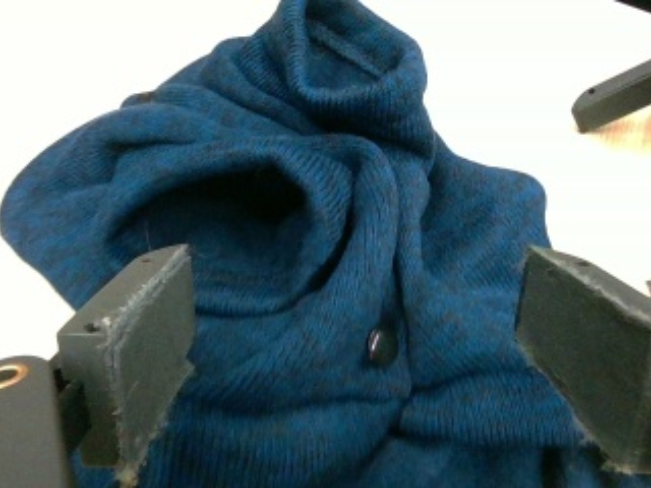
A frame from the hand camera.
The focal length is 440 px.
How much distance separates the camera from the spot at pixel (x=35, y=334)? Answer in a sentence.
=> From where the picture was taken, the spot at pixel (x=35, y=334) is about 16.3 cm away.
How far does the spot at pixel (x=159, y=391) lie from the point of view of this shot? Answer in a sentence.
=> From the viewpoint of this photo, the spot at pixel (x=159, y=391) is 8.1 cm away.
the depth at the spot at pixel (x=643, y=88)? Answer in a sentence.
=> The spot at pixel (x=643, y=88) is at a depth of 21.7 cm.
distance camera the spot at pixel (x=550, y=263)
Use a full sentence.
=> The distance from the camera to the spot at pixel (x=550, y=263) comes out to 8.7 cm.
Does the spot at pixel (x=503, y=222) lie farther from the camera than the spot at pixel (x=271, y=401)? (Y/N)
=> Y.
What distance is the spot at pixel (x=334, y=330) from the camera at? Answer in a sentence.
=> Seen from the camera, the spot at pixel (x=334, y=330) lies at a depth of 12.3 cm.
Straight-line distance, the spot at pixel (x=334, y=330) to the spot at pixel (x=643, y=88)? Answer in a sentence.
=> The distance of the spot at pixel (x=334, y=330) from the spot at pixel (x=643, y=88) is about 20.6 cm.
